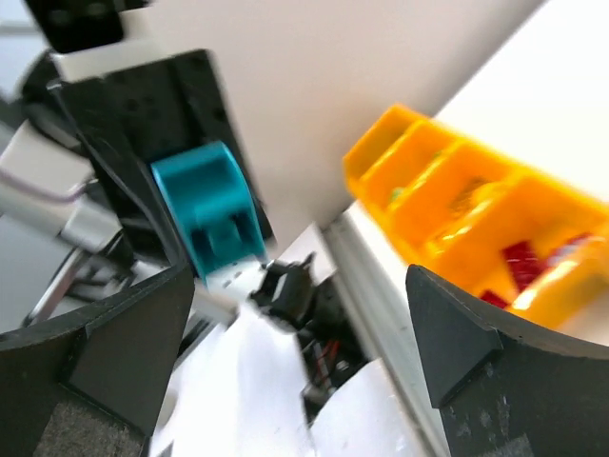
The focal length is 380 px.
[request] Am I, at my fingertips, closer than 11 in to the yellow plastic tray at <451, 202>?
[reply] no
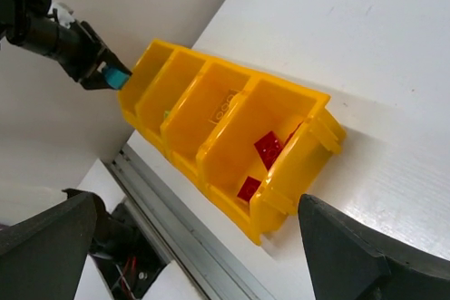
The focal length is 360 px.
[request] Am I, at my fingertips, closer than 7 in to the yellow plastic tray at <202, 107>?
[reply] no
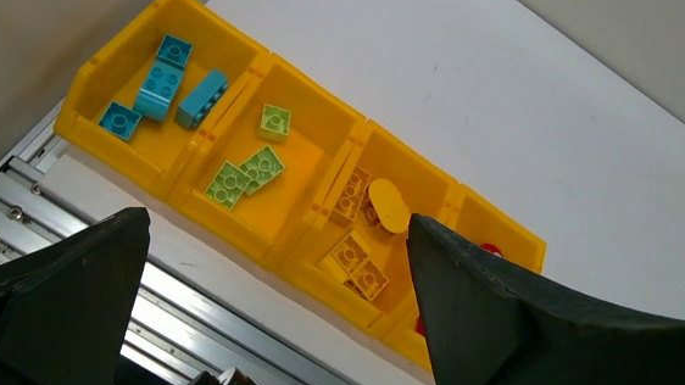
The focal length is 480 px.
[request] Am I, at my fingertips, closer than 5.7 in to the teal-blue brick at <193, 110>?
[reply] no
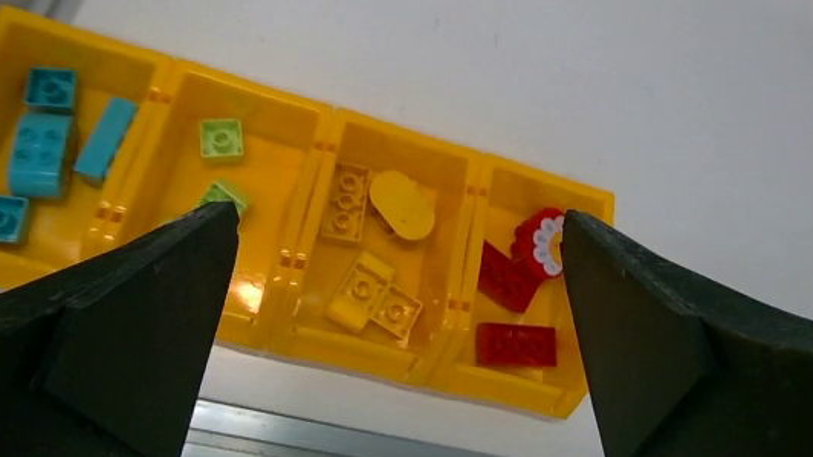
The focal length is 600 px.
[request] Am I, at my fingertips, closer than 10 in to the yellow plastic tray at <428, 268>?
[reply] no
